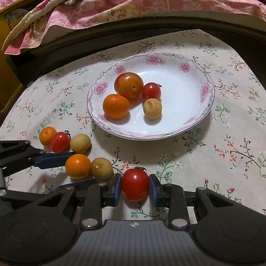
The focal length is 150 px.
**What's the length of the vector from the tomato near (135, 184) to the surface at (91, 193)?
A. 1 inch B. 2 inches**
B.

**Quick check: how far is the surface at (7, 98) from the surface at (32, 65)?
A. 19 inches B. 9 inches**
A.

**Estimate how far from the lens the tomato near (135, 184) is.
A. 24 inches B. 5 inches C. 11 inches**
B.

